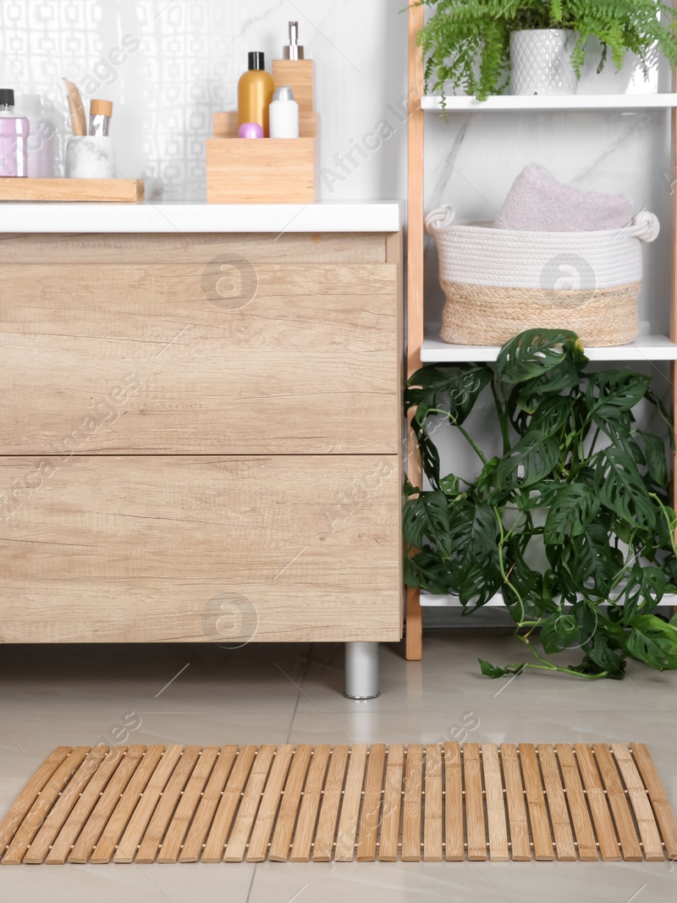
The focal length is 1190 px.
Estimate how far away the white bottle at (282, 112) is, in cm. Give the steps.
Edge pixels: (284, 85), (284, 138)
Actual size across the line of sight ≈ 8.4 cm
Size in pixels = 138 - 85 = 53 px
Depth = focal length · actual size / size in pixels = 1190 · 8.4 / 53 = 188.6 cm
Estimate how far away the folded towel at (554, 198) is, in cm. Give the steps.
Edge pixels: (504, 200), (635, 212)
Actual size across the line of sight ≈ 20.9 cm
Size in pixels = √((635 - 504)² + (212 - 200)²) = 132 px
Depth = focal length · actual size / size in pixels = 1190 · 20.9 / 132 = 188.4 cm
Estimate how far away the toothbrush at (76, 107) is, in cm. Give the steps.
Edge pixels: (68, 78), (78, 136)
Actual size across the line of sight ≈ 10.0 cm
Size in pixels = √((78 - 68)² + (136 - 78)²) = 59 px
Depth = focal length · actual size / size in pixels = 1190 · 10.0 / 59 = 201.7 cm
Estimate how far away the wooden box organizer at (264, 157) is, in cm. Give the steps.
Edge pixels: (272, 60), (271, 203)
Actual size across the line of sight ≈ 22.2 cm
Size in pixels = √((272 - 271)² + (203 - 60)²) = 143 px
Depth = focal length · actual size / size in pixels = 1190 · 22.2 / 143 = 184.7 cm
